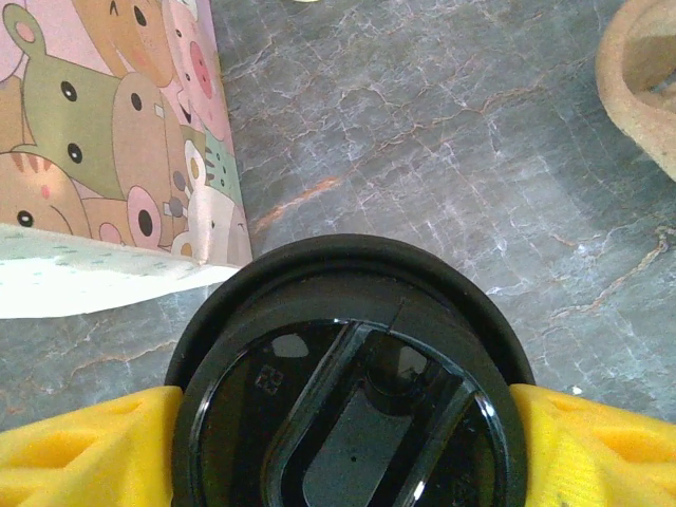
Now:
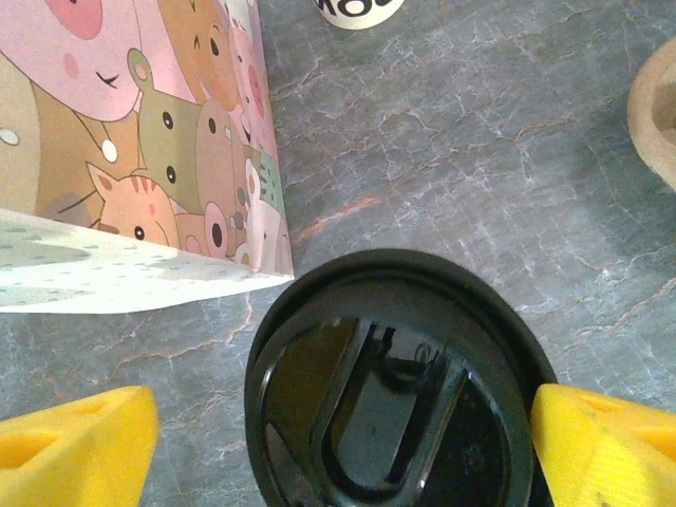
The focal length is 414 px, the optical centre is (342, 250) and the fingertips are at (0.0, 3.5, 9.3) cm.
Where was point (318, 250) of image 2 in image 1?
[278, 239]
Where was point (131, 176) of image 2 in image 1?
[12, 153]
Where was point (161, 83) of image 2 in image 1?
[57, 49]
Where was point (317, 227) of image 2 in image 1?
[276, 215]
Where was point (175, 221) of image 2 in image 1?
[83, 206]
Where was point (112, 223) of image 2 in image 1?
out of view
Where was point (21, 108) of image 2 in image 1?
out of view
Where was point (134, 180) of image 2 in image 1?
[17, 157]
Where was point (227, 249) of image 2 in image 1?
[160, 239]
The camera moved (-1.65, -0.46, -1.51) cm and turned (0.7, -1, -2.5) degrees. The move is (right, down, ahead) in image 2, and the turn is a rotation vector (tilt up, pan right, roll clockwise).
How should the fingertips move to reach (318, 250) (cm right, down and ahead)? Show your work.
Same point in image 1: (278, 239)
Lens distortion: small
Corrected for the turn = (278, 239) rotated by (-0.7, 1, 2.5) degrees = (286, 241)
Disparity in x = 286 - 318 = -32 px
Pixels from centre = 286 - 342 = -56 px
Depth = (focal length * move right - pixels from centre * move ahead) / disparity = (414 * (-1.65) - (-56) * (-1.51)) / (-32) = (-683.1 - 84.56) / (-32) = -767.66 / (-32) = 24.0 cm
Right of the camera = (x - centre x) * depth / focal length = (318 - 342) * 24.0 / 414 = -1.4 cm
Down from the camera = (y - centre y) * depth / focal length = (250 - 250) * 24.0 / 414 = 0.0 cm
From the fingertips = (right, down, depth) - fingertips = (-1.4, 0.0, 24.0) - (0.0, 3.5, 9.3) = (-1.4, -3.5, 14.7) cm
Would closing now pinch that exact spot? no
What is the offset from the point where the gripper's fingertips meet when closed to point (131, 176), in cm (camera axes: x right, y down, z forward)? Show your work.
Same point in image 1: (12, 153)
Lens distortion: small
Corrected for the turn = (12, 153) rotated by (-0.7, 1, 2.5) degrees = (29, 146)
Disparity in x = 29 - 131 = -102 px
Pixels from centre = 29 - 342 = -313 px
Depth = (focal length * move right - pixels from centre * move ahead) / disparity = (414 * (-1.65) - (-313) * (-1.51)) / (-102) = (-683.1 - 472.63) / (-102) = -1155.73 / (-102) = 11.3 cm
Right of the camera = (x - centre x) * depth / focal length = (131 - 342) * 11.3 / 414 = -5.8 cm
Down from the camera = (y - centre y) * depth / focal length = (176 - 250) * 11.3 / 414 = -2.0 cm
From the fingertips = (right, down, depth) - fingertips = (-5.8, -2.0, 11.3) - (0.0, 3.5, 9.3) = (-5.8, -5.5, 2.0) cm
Would closing now pinch that exact spot? no
